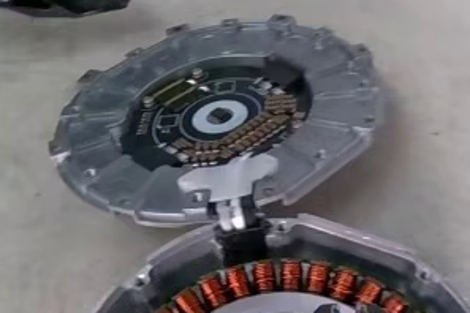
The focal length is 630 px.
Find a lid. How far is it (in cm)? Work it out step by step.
Pixel: (228, 119)
Endpoints: (66, 179), (370, 62)
Apparent size = sqrt((370 - 66)^2 + (179 - 62)^2) = 326 px
Physical size: about 8.6 cm
Distance = focal length * physical size / apparent size = 630 * 8.6 / 326 = 16.6 cm
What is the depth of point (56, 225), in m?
0.171
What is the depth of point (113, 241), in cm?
16.8
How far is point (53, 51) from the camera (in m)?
0.210
